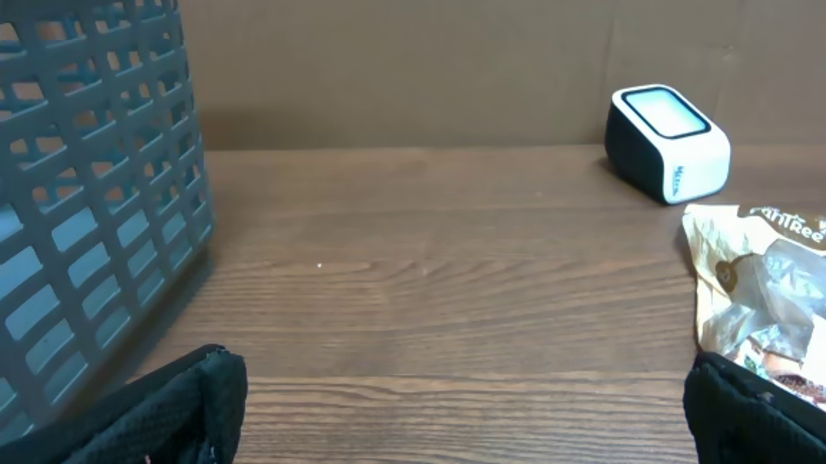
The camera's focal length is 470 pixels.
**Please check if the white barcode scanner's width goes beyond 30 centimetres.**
no

